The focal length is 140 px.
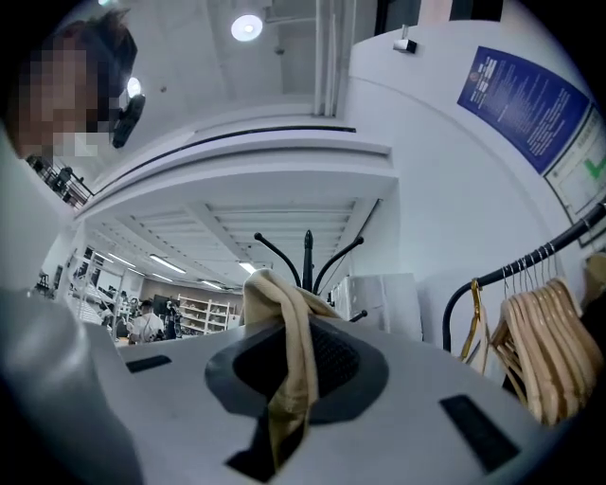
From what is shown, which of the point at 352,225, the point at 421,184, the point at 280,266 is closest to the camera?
the point at 421,184

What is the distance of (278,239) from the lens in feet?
7.411

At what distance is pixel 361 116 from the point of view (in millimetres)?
1329

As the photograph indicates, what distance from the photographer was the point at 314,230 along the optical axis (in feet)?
6.589

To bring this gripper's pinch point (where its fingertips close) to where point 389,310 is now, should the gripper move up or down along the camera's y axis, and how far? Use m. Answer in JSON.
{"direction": "down", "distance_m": 0.242}

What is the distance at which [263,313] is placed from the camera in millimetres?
101

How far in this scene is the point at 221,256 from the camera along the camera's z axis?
2.985 m

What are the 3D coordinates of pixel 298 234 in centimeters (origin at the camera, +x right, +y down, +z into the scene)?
(-5.7, -14.4, 212.7)

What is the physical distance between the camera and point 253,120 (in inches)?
89.88

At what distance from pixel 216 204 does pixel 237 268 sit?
268.9 cm

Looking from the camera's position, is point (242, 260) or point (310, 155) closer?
point (310, 155)

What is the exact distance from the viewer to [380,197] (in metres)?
1.059

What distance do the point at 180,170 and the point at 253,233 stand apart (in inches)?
51.10

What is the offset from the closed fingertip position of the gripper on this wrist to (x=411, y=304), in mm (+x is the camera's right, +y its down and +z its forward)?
(515, 229, 438)

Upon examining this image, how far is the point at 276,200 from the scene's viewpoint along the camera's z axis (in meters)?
1.508

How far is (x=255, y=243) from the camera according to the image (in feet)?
7.923

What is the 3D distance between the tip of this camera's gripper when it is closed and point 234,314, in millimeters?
6222

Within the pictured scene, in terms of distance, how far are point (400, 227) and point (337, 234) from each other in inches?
47.30

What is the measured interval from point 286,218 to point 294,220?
10.1cm

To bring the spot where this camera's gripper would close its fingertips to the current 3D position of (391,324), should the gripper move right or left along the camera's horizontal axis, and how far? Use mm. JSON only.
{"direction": "right", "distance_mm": 395}

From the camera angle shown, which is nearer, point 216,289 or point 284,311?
point 284,311

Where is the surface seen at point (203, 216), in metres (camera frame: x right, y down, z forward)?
(-1.209, -0.336, 1.522)

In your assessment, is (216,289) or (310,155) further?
(216,289)

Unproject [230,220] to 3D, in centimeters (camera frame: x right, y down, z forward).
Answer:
(-98.8, -32.8, 183.1)

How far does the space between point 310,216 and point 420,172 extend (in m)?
1.254

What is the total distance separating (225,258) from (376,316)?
10.733 ft

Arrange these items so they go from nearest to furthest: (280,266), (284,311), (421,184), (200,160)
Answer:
(284,311) < (421,184) < (200,160) < (280,266)
